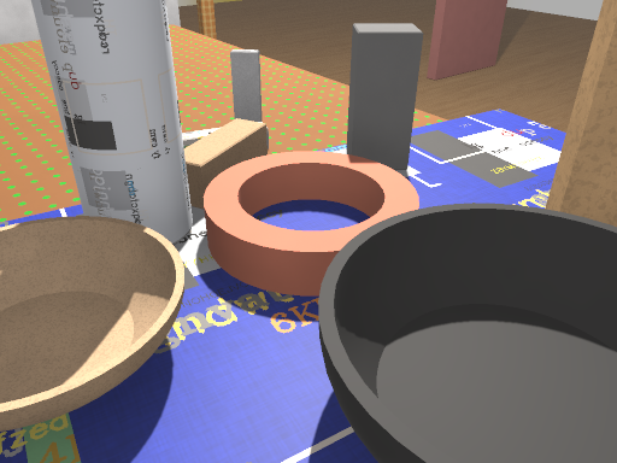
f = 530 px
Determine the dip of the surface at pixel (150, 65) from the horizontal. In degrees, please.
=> 90
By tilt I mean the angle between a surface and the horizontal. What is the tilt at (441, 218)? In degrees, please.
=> 87
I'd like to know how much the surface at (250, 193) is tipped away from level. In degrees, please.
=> 90
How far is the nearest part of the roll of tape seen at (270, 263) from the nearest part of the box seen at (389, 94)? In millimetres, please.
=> 28
